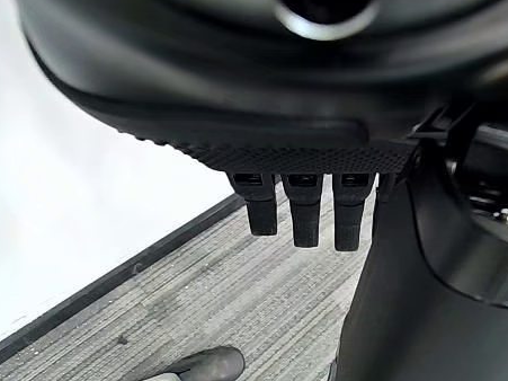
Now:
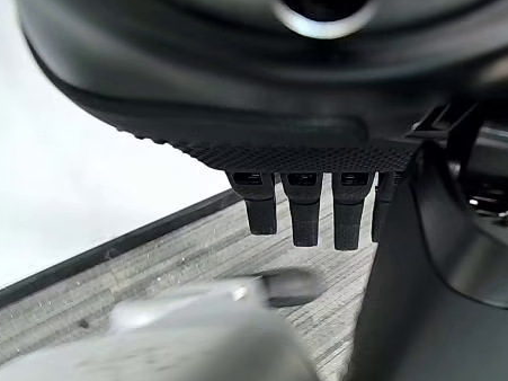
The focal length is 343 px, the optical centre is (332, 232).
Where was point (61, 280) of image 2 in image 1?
[94, 300]
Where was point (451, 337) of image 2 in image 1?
on the gripper
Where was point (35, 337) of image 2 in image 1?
[77, 359]
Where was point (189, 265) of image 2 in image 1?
[213, 269]
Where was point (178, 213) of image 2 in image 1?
[196, 219]
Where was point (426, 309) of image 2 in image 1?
on the gripper
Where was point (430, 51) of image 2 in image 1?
on the gripper
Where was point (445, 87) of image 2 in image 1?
on the gripper
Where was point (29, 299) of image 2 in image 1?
[66, 323]
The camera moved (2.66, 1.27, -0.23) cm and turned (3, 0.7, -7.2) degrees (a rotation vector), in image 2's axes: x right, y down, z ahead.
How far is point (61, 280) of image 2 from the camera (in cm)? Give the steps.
Match in image 1: (94, 300)
Lens distortion: small
Without the rotation = (94, 300) rotated by (-3, -0.7, 7.2) degrees = (77, 288)
Parallax in x = 77 - 61 = 16 px
Pixels from centre = 77 - 332 = -255 px
Depth = (focal length * move right - pixels from centre * move ahead) / parallax = (343 * 2.66 - (-255) * (-0.23)) / 16 = (912.38 - 58.65) / 16 = 853.73 / 16 = 53.4 cm
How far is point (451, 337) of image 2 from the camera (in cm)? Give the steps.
Match in image 1: it moves with the camera, so can't triangulate
Depth by eye ~ 6.2 cm
